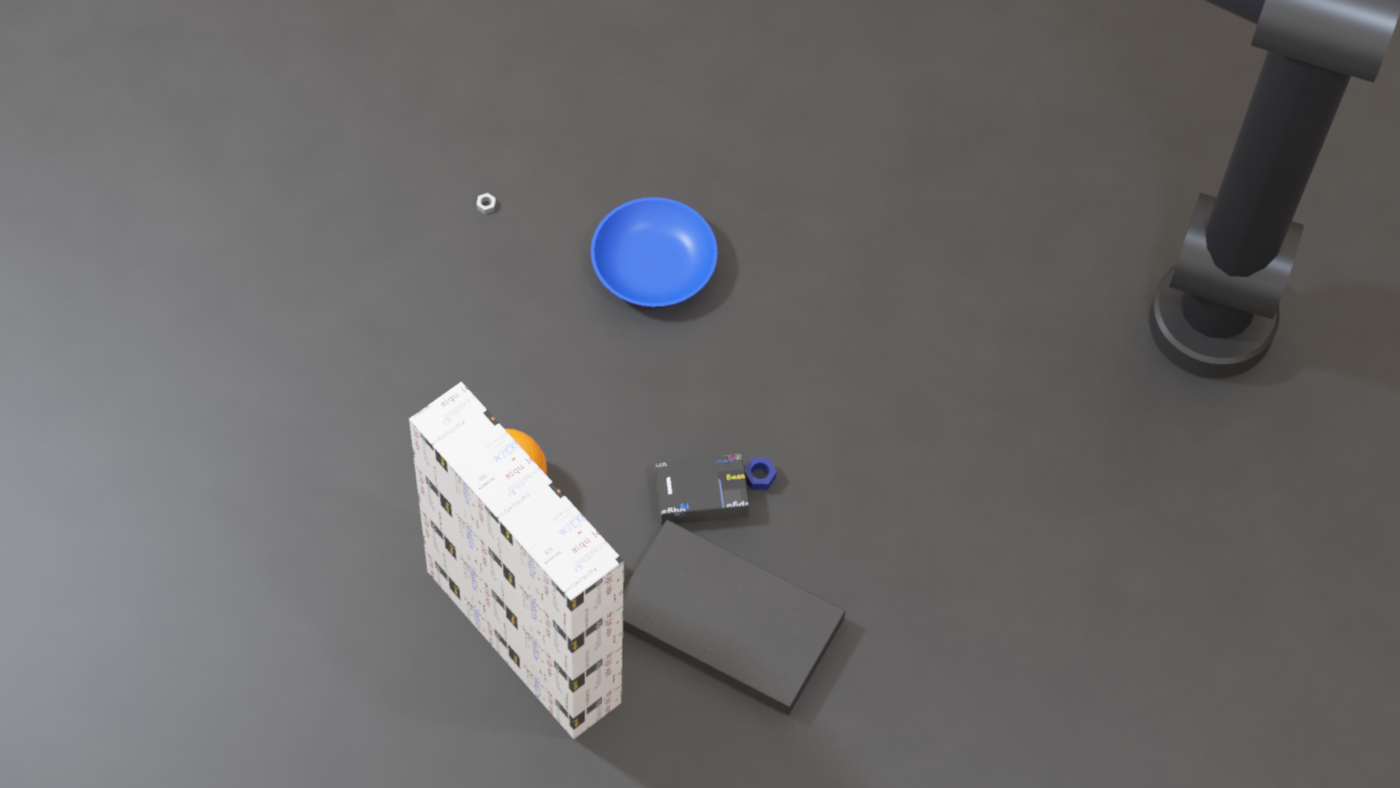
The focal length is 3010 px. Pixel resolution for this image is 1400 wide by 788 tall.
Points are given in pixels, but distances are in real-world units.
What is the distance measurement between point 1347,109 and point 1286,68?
2.078ft

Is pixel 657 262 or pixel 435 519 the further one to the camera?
pixel 657 262

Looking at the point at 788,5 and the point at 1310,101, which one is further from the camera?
the point at 788,5

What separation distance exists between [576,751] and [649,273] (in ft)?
1.57

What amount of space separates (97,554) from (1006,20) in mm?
1024

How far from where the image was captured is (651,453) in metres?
2.73

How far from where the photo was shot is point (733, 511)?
105.74 inches

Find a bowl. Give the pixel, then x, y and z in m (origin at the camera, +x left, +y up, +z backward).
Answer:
[654,251], at (0.043, 0.134, -2.822)

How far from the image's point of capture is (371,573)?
266.3 centimetres

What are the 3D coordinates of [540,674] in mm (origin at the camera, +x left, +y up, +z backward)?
(135, -238, -2554)

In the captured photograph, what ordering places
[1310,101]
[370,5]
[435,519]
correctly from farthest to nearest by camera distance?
[370,5]
[435,519]
[1310,101]

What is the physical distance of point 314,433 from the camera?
272.6 centimetres

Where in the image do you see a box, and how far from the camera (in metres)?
[519, 559], 2.387 metres

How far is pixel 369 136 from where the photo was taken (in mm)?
2877

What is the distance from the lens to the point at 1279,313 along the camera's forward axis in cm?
277.9

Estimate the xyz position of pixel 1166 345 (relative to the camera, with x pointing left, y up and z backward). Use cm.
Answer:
(-43.0, 4.5, -277.2)

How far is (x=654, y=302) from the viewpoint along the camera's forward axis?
278.2cm

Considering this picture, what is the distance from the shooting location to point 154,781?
2566 millimetres

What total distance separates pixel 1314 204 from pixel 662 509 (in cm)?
71.1
